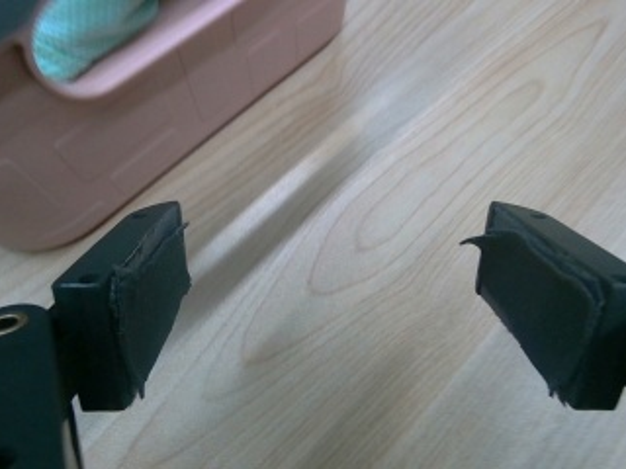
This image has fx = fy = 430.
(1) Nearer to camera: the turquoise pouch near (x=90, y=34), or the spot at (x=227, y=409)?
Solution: In the depth comparison of the turquoise pouch near (x=90, y=34) and the spot at (x=227, y=409), the closer one is the spot at (x=227, y=409).
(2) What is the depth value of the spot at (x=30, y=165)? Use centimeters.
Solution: In this image, the depth of the spot at (x=30, y=165) is roughly 11.1cm.
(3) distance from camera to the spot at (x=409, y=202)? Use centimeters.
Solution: From the look of it, the spot at (x=409, y=202) is 14.9cm from the camera.
